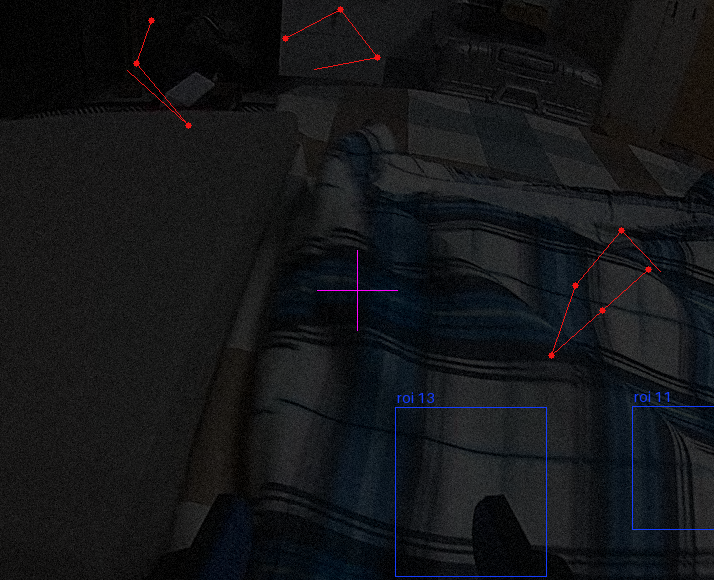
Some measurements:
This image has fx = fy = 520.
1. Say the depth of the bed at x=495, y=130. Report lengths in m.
0.445 m
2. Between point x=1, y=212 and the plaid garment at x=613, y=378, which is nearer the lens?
the plaid garment at x=613, y=378
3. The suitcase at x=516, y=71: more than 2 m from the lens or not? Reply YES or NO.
NO
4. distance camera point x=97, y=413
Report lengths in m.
0.134 m
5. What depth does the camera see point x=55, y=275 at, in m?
0.178 m
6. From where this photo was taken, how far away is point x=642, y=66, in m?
1.371 m
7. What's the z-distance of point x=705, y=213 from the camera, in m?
0.294 m
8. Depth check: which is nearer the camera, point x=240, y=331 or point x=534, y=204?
point x=240, y=331
